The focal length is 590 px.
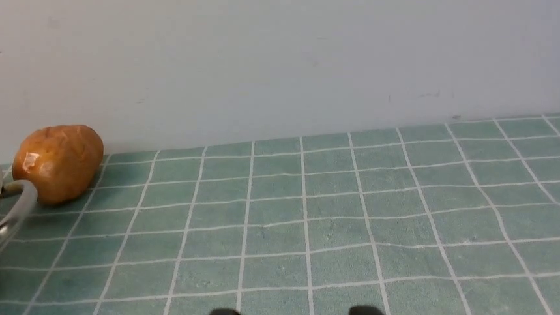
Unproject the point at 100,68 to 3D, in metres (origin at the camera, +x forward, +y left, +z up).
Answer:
(0.572, 0.171, 0.084)

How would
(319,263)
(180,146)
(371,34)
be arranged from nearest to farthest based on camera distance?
(319,263) → (371,34) → (180,146)

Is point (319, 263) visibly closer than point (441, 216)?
Yes

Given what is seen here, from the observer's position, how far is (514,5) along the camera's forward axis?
539mm

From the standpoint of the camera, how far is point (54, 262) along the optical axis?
448 mm

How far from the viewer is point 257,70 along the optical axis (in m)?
0.572

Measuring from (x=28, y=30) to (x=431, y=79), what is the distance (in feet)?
1.246

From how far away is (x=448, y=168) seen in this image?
0.521 m

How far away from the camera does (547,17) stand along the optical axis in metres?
0.545

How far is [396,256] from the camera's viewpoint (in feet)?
1.358

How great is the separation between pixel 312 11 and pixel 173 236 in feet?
0.779

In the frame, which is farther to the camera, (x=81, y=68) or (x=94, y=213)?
(x=81, y=68)

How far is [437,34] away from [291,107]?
0.151 m

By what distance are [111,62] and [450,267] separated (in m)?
0.363

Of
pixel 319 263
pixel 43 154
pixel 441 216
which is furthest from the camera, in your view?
pixel 43 154

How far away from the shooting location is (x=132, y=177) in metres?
0.564

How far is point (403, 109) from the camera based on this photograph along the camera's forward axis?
59.3 cm

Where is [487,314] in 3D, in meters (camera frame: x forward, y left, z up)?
(0.355, -0.125, -0.095)

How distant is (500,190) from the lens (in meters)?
0.479

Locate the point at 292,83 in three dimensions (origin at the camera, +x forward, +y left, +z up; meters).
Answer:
(0.579, -0.012, 0.071)

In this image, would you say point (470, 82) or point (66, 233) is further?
point (470, 82)

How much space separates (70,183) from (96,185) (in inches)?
2.06

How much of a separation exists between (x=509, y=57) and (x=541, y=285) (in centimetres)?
26.3
